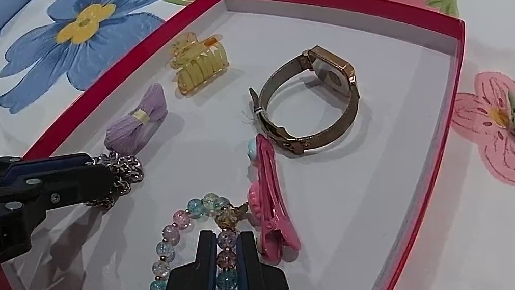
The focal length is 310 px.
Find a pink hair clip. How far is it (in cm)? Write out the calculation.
Position in the image: (265, 199)
Endpoints: (249, 203), (281, 194)
Size in the image = sqrt((281 - 249)^2 + (203 - 194)^2) = 33 px
Actual size ≈ 1.5 cm
Distance from the camera = focal length * actual size / size in the image = 310 * 1.5 / 33 = 14.1 cm
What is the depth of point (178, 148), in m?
0.185
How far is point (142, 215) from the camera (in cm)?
16.3
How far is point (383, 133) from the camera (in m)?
0.149
